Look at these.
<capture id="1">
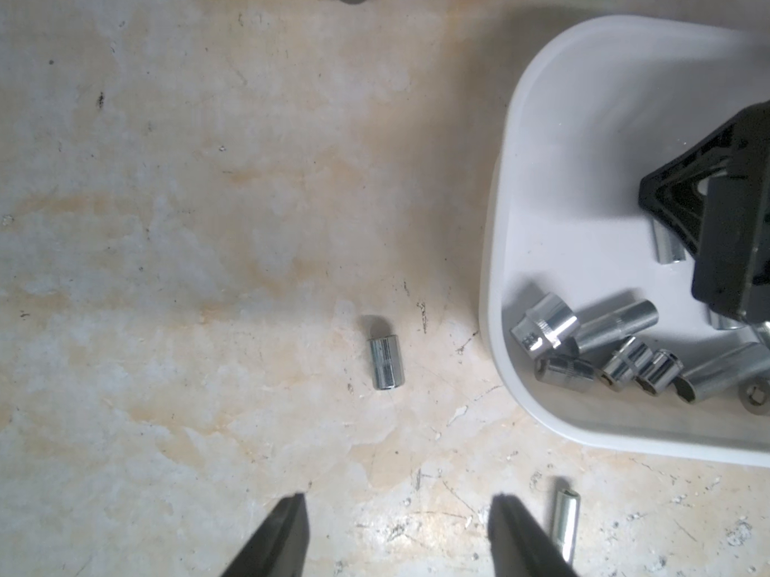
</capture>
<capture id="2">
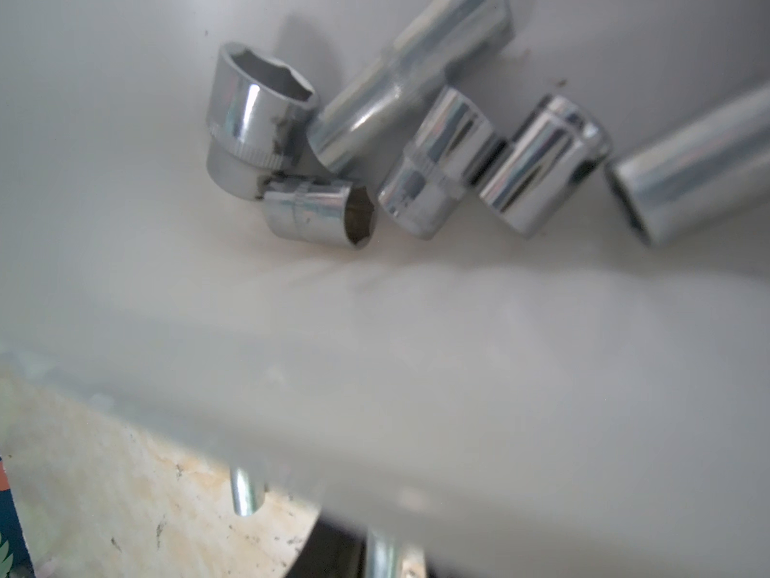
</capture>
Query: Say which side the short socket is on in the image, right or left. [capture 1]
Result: right
